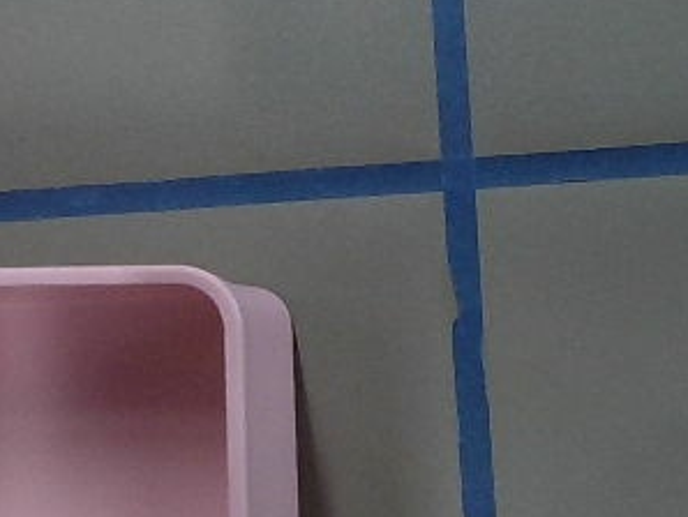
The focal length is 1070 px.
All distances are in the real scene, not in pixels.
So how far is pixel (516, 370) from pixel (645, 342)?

About 41 mm

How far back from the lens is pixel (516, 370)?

About 335 mm

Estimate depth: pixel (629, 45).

About 327 mm

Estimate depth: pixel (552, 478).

About 334 mm

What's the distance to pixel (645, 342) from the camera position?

About 329 mm

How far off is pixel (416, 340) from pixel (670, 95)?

About 111 mm

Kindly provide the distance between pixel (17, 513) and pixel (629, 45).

About 246 mm

